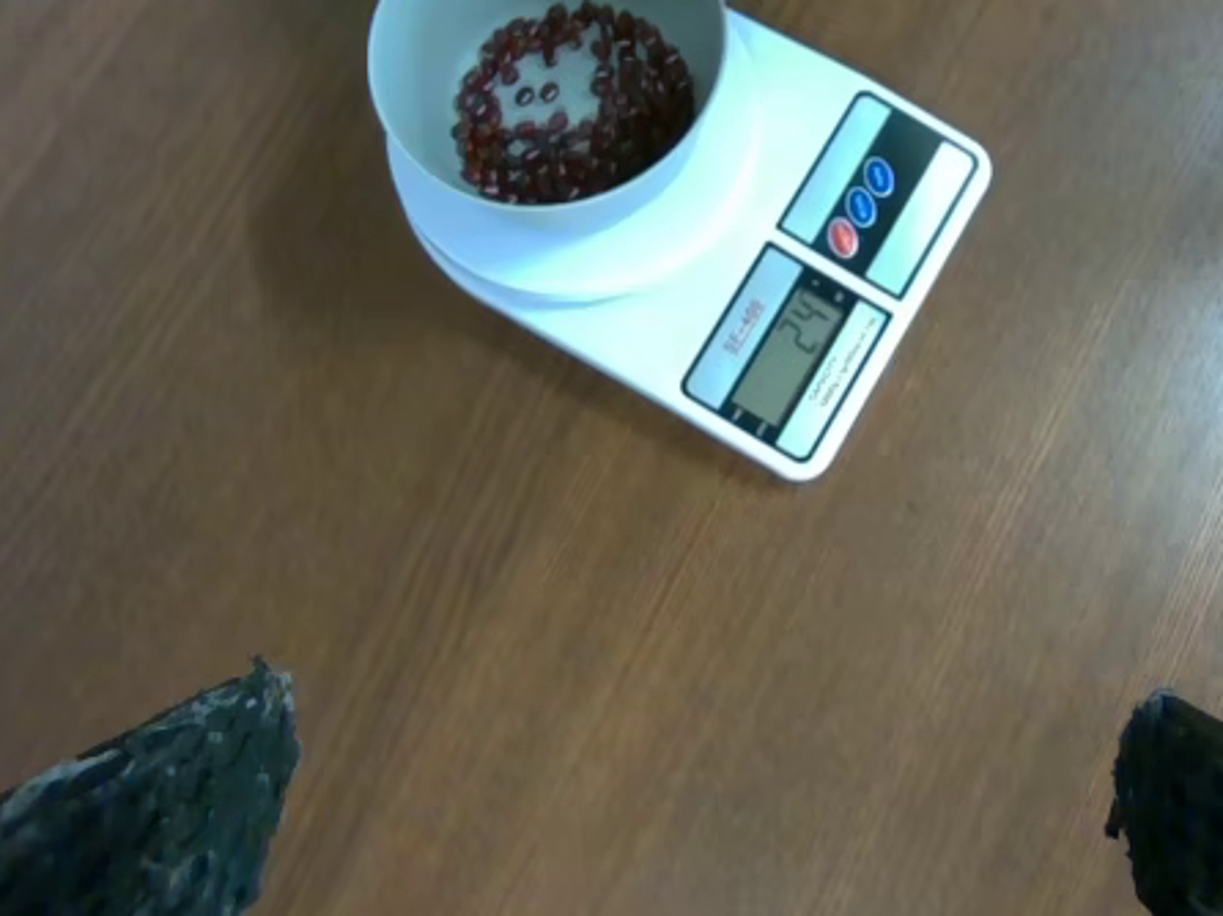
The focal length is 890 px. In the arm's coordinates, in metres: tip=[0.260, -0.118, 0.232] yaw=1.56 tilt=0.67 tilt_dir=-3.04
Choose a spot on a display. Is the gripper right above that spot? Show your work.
Display: at (793, 344)
Where the gripper would land: (770, 648)
Gap right in the picture ≈ 0.009 m
Gap up in the picture ≈ 0.113 m
Picture right, in the arm's axes = (cos(yaw), sin(yaw)) = (cos(1.56), sin(1.56)) = (0.011, 1.000)
Picture up, in the arm's axes = (-sin(yaw), cos(yaw)) = (-1.000, 0.011)
Move = gap right * picture right + gap up * picture up = 0.009 * (0.011, 1.000) + 0.113 * (-1.000, 0.011) = (-0.113, 0.010) m
New position = tip + move = (0.260, -0.118) + (-0.113, 0.010) = (0.147, -0.108) m
Distance to move = sqrt((-0.113)^2 + 0.010^2) = 0.113 m
Lined up (within 0.02 m)? 0.113 >= 0.02, so no
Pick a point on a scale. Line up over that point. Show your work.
Scale: at (793, 234)
Where the gripper would land: (770, 648)
Gap right in the picture ≈ 0.009 m
Gap up in the picture ≈ 0.156 m
Picture right, in the arm's axes = (cos(yaw), sin(yaw)) = (cos(1.56), sin(1.56)) = (0.011, 1.000)
Picture up, in the arm's axes = (-sin(yaw), cos(yaw)) = (-1.000, 0.011)
Move = gap right * picture right + gap up * picture up = 0.009 * (0.011, 1.000) + 0.156 * (-1.000, 0.011) = (-0.156, 0.011) m
New position = tip + move = (0.260, -0.118) + (-0.156, 0.011) = (0.104, -0.107) m
Distance to move = sqrt((-0.156)^2 + 0.011^2) = 0.156 m
Lined up to begin with (within 0.02 m)? 0.156 >= 0.02, so no
